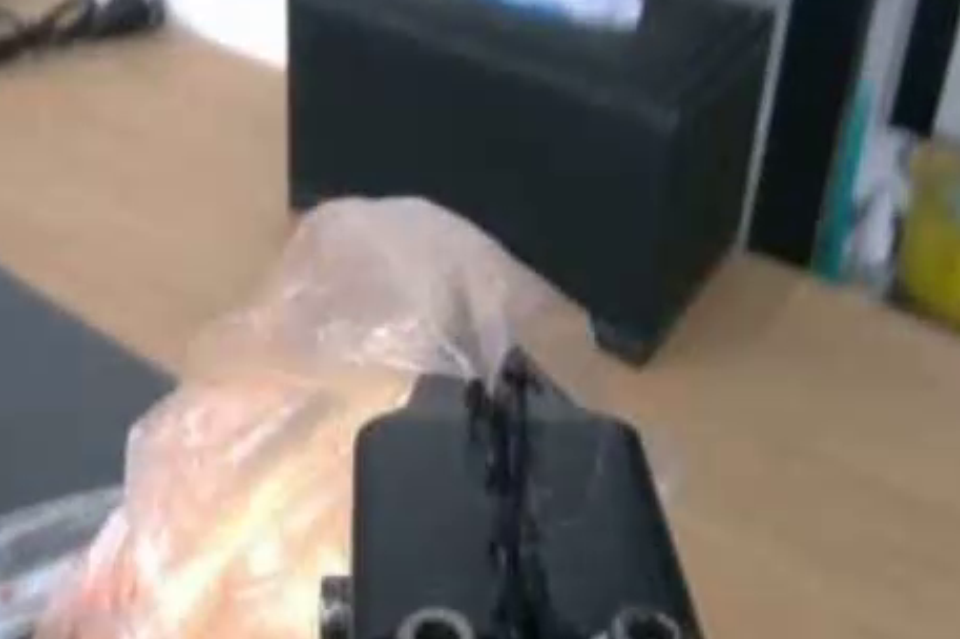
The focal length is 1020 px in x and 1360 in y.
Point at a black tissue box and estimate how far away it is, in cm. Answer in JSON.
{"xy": [597, 146], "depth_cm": 42.5}
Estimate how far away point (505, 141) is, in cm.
45.2
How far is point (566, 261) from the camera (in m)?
0.45
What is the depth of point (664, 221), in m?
0.42
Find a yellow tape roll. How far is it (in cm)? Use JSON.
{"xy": [954, 194], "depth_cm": 76.3}
